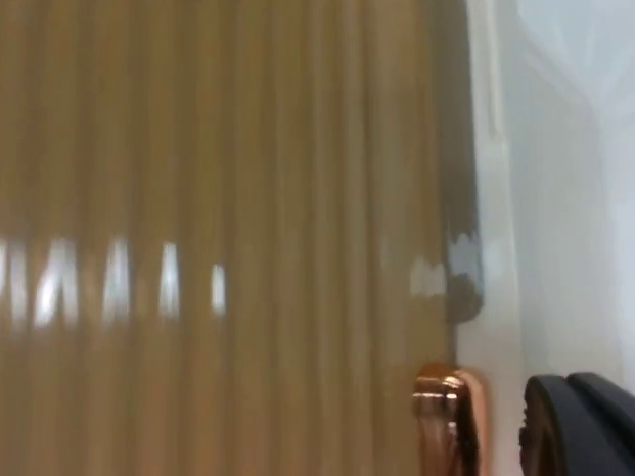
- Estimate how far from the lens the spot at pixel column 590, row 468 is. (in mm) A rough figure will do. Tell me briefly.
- Around 107 mm.
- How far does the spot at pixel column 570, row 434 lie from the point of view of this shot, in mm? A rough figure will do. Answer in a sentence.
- The spot at pixel column 570, row 434 sits about 115 mm away.
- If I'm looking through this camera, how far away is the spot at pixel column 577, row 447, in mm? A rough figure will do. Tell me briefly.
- Somewhere near 112 mm.
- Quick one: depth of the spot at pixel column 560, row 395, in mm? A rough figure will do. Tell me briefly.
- Maybe 128 mm.
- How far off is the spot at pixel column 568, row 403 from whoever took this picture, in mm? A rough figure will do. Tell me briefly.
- Around 124 mm.
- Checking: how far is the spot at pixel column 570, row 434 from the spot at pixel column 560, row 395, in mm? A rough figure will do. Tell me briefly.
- Best guess: 13 mm.
